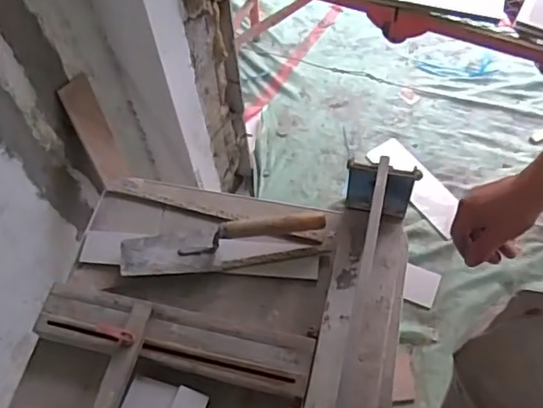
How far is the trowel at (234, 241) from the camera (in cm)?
92.6
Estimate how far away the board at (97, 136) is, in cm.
122.5
